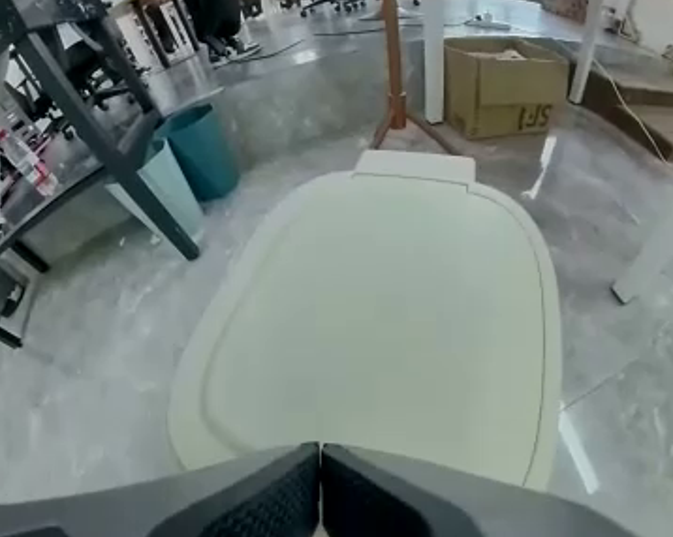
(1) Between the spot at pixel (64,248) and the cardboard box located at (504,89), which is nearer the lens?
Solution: cardboard box located at (504,89)
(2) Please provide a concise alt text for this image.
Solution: A gripper's view of a large, pale, rounded panel in a workspace with a shiny grey floor.
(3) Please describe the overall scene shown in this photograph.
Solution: The photograph shows an indoor workspace with a glossy grey floor, viewed from above a gripper whose dark tips are visible at the bottom edge. A large, pale, rounded panel with a raised rim occupies the centre. Around it are a dark-framed table and two bins on the left, a brown box at the back, and office chairs in the distance.
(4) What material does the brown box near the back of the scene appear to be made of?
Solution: The brown box appears to be made of cardboard.
